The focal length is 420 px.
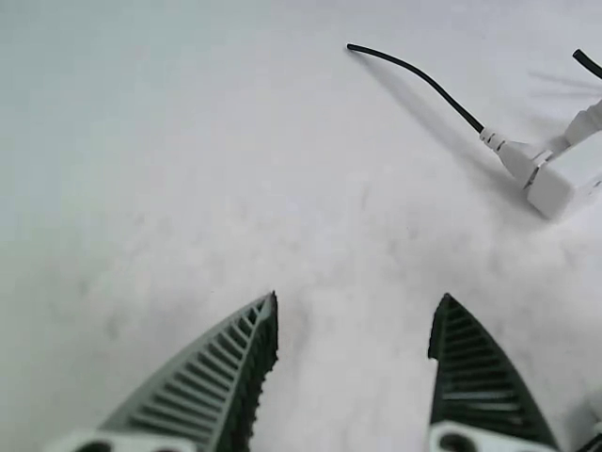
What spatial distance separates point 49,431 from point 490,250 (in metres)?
0.213

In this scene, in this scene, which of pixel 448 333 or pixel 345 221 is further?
pixel 345 221

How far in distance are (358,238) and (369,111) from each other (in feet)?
0.330

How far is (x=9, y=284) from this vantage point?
0.209 meters

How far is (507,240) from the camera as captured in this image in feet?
0.717

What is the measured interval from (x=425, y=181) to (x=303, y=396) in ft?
0.447

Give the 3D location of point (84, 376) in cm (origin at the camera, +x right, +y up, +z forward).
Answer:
(-9.4, -6.4, 18.3)

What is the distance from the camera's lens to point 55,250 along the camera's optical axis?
0.220 meters

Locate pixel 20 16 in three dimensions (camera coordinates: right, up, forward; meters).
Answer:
(-0.237, 0.176, 0.354)

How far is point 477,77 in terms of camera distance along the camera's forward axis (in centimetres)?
29.6

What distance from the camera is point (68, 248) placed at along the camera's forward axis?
0.221m

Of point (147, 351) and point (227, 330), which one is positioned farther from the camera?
point (147, 351)

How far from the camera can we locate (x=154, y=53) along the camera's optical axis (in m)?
0.322

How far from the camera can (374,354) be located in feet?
0.610

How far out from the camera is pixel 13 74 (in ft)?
1.008

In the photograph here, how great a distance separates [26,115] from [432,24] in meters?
0.302

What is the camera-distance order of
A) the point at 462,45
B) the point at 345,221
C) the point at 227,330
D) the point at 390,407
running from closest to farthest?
the point at 227,330 → the point at 390,407 → the point at 345,221 → the point at 462,45
